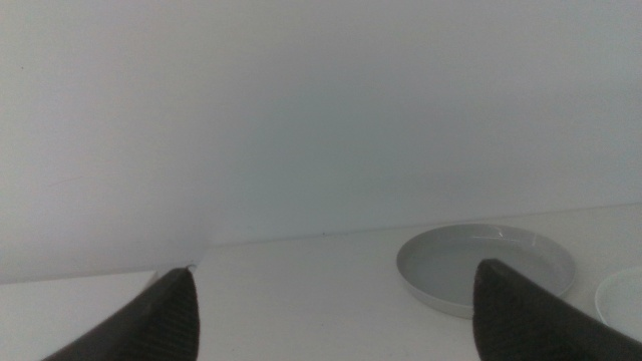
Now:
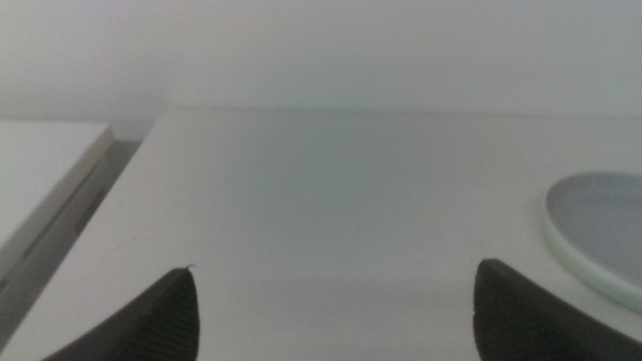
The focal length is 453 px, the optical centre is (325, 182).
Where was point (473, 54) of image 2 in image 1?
[499, 158]
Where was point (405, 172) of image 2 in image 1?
[452, 283]
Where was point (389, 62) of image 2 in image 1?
[418, 176]
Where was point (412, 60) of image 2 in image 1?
[440, 171]
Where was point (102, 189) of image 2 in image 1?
hidden
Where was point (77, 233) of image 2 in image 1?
out of view
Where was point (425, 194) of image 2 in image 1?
hidden
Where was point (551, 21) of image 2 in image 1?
[567, 119]
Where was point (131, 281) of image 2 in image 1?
out of view
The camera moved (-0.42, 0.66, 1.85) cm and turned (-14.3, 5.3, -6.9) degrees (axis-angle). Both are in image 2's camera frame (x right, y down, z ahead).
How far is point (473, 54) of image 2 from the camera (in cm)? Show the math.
Same point in image 1: (499, 158)
Lens distortion: small
Without the rotation = (499, 158) rotated by (14.3, -5.3, 6.9) degrees = (467, 63)
Parallax in y = 63 - 54 = 9 px, too small to triangulate
Estimated depth ≈ 60.2 cm
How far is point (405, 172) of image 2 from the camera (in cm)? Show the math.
Same point in image 1: (452, 283)
Lens distortion: small
Without the rotation = (452, 283) rotated by (14.3, -5.3, 6.9) degrees = (399, 179)
Parallax in y = 179 - 172 = 7 px, too small to triangulate
Estimated depth ≈ 50.1 cm
